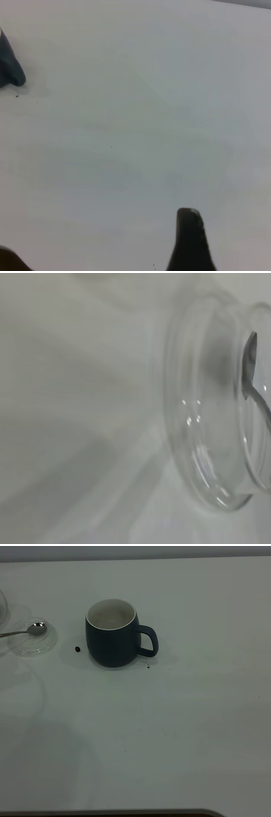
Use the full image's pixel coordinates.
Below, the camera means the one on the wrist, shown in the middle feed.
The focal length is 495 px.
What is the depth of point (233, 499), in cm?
23.6
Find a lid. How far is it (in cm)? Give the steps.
Location: (225, 410)
Edge pixels: (230, 302), (230, 511)
Size in pixels = 511 - 302 = 209 px
Actual size ≈ 9.9 cm
Depth = focal length · actual size / size in pixels = 495 · 9.9 / 209 = 23.4 cm
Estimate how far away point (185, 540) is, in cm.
19.4
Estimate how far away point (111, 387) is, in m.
0.15
